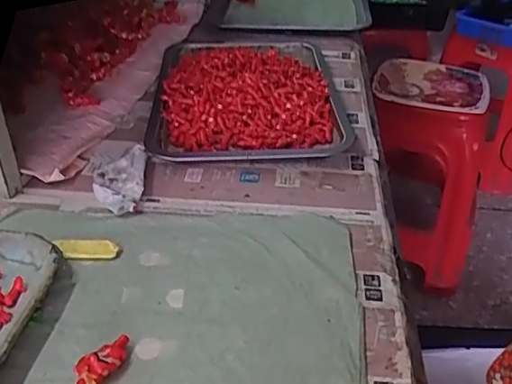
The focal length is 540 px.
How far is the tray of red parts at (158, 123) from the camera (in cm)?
64.1
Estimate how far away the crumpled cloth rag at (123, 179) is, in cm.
50.5
